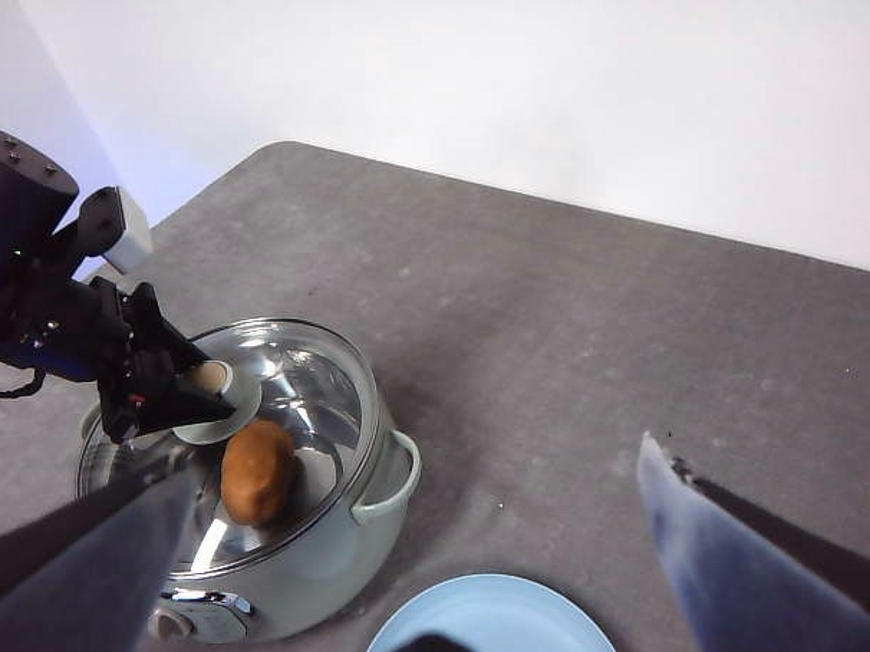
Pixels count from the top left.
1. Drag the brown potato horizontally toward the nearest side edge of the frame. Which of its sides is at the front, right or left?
left
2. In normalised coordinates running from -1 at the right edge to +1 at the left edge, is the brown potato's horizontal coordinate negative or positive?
positive
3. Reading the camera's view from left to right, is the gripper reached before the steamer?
no
